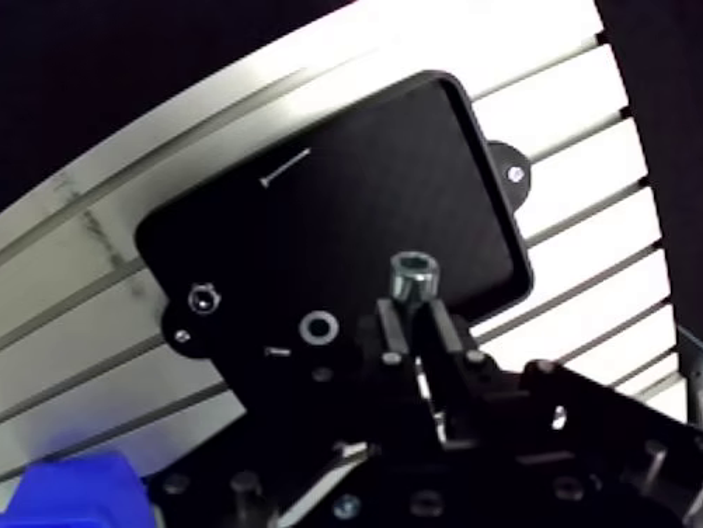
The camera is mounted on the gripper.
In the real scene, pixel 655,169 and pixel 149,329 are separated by one hundred forty-five centimetres, point to point.
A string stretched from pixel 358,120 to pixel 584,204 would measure sixteen centimetres.
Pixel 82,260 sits thirty centimetres from the camera.
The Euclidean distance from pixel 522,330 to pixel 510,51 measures eighteen centimetres.
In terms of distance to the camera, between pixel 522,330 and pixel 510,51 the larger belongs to pixel 522,330.
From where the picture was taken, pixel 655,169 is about one hundred thirty-three centimetres away.
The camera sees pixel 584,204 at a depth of thirty-two centimetres.
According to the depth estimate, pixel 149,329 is thirty-two centimetres from the camera.
